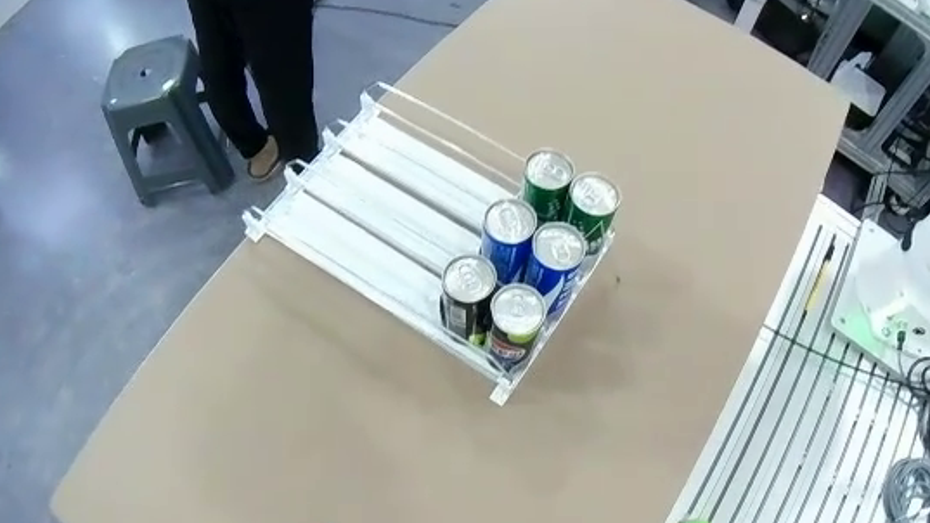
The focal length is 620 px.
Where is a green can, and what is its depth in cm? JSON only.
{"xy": [548, 172], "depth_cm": 61.6}
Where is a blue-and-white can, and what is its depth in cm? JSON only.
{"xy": [560, 246], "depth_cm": 58.6}
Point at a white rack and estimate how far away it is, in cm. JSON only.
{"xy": [397, 191], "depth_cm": 75.1}
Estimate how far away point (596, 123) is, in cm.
82.1
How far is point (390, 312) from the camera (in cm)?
69.9
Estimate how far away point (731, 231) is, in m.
0.782
